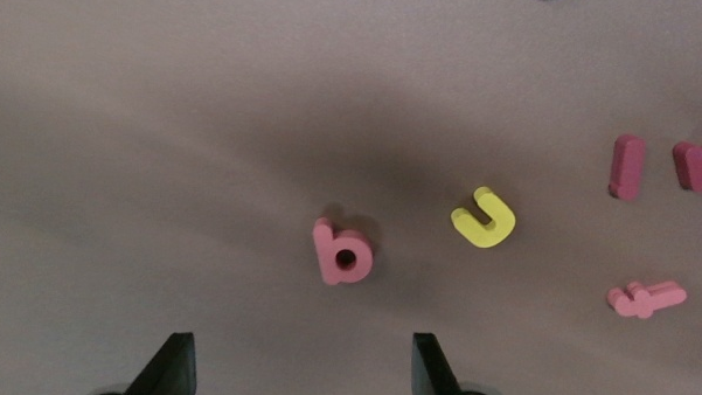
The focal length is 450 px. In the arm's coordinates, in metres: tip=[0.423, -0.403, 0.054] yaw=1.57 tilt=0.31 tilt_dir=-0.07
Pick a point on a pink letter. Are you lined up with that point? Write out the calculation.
Pink letter: pixel (341, 251)
Where the gripper would land: (312, 261)
Error right in the picture ≈ 0.014 m
Error up in the picture ≈ 0.005 m
Picture right, in the arm's axes = (cos(yaw), sin(yaw)) = (cos(1.57), sin(1.57)) = (0.001, 1.000)
Picture up, in the arm's axes = (-sin(yaw), cos(yaw)) = (-1.000, 0.001)
Move = error right × picture right + error up × picture up = 0.014 × (0.001, 1.000) + 0.005 × (-1.000, 0.001) = (-0.005, 0.014) m
New position = tip + move = (0.423, -0.403) + (-0.005, 0.014) = (0.418, -0.389) m
Distance to move = √((-0.005)² + 0.014²) = 0.015 m
Lined up (within 0.02 m)? 0.015 < 0.02, so yes
